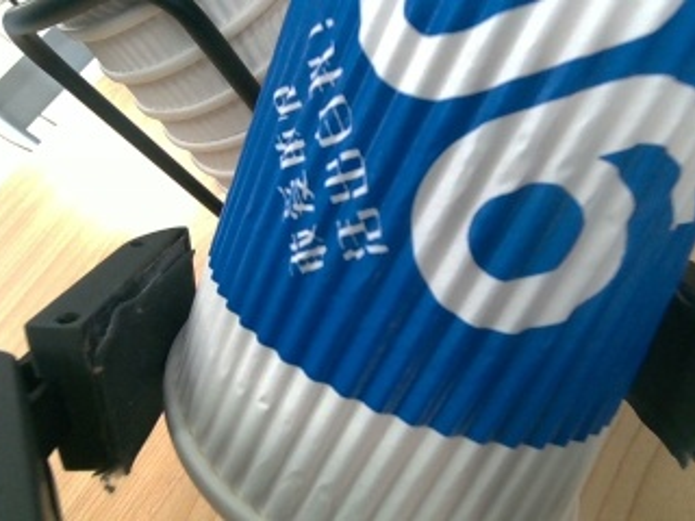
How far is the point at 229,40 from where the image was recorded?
0.122 meters

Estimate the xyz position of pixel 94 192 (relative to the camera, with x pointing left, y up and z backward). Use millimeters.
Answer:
(174, 47, -325)

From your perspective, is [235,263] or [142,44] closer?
[235,263]

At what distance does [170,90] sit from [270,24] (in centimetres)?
3.5

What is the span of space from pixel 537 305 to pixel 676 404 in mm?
41

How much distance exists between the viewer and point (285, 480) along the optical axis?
0.203ft

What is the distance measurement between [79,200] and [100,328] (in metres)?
0.304

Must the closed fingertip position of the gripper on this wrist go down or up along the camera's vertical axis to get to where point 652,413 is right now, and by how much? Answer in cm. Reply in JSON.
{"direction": "down", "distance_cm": 1.9}

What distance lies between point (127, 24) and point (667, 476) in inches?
7.03

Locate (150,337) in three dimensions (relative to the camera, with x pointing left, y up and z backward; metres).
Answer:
(0.033, -0.013, -0.079)

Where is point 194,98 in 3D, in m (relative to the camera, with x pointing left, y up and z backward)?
(0.044, 0.047, -0.137)

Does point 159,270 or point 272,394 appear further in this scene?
point 159,270

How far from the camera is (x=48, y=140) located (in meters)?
0.410

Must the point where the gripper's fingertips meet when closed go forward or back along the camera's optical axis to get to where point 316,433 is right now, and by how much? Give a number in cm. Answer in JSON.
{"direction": "back", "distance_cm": 5.3}

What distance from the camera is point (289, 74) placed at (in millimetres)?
57

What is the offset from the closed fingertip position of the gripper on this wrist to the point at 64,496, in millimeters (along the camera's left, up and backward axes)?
(132, -93, -86)

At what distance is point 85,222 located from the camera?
0.309 metres

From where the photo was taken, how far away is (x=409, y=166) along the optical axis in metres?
0.050

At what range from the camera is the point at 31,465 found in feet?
0.160

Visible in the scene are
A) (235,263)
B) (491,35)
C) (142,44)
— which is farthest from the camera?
(142,44)

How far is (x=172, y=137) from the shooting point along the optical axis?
16.3 cm

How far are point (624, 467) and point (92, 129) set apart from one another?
41.5 centimetres

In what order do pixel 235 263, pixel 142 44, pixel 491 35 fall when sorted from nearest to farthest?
pixel 491 35, pixel 235 263, pixel 142 44

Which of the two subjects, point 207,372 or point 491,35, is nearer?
point 491,35

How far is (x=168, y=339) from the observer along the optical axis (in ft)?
0.277

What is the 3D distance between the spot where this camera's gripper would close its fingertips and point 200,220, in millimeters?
174
